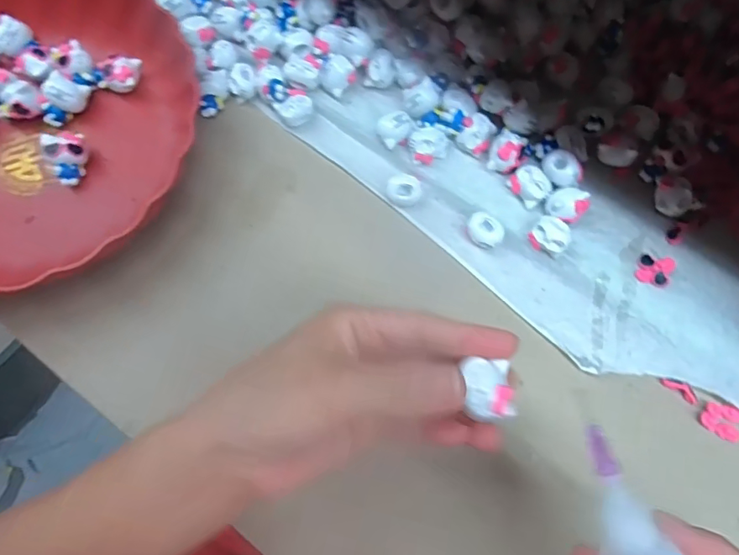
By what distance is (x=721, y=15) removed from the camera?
342 millimetres

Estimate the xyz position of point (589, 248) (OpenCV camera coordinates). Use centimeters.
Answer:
(14.8, -1.9, 33.0)

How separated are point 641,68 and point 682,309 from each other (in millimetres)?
173

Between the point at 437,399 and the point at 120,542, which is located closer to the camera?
the point at 437,399

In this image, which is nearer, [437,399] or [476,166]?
[437,399]

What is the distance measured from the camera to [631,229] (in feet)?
1.084

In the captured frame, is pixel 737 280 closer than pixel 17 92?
Yes

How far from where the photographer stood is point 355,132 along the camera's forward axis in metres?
0.373

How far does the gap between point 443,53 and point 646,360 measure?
250mm

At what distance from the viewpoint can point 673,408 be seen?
1.003ft

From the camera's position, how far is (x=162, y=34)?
1.204 ft

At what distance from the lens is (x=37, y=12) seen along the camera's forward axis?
1.280 feet

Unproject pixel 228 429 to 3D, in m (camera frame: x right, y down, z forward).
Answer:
(-0.055, 0.060, 0.203)

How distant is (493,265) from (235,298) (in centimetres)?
17.6

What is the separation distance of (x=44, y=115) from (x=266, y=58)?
162mm

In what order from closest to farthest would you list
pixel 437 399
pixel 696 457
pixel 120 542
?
1. pixel 437 399
2. pixel 120 542
3. pixel 696 457

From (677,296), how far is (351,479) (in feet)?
0.765

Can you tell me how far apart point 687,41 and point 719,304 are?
0.185 m

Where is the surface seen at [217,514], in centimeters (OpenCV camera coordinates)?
(-6.6, 10.4, 22.6)

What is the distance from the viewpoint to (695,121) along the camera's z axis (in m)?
0.337

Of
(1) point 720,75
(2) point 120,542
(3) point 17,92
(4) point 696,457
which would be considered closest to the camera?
(2) point 120,542

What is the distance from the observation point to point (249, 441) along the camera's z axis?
20.0 centimetres

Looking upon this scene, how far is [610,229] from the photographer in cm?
33.2
